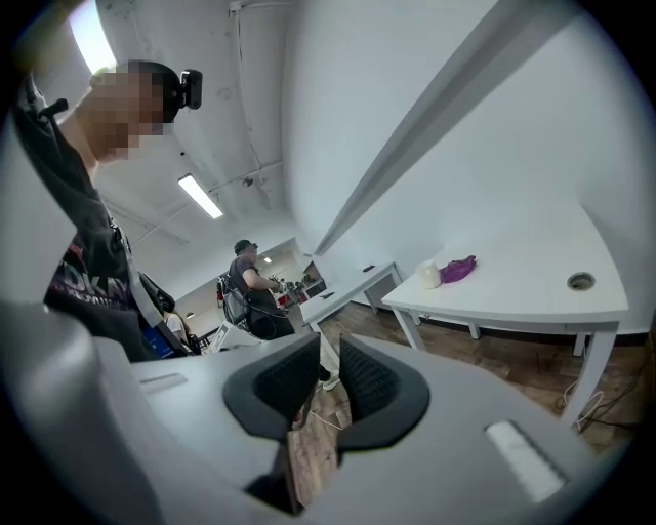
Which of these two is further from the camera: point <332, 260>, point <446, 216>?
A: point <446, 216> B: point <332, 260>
B
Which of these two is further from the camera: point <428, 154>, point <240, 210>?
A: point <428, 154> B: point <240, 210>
B
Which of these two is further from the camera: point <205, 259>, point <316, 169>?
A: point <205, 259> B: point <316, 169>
A
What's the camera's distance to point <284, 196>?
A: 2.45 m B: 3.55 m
B
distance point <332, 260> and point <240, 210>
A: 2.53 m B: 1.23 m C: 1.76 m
A
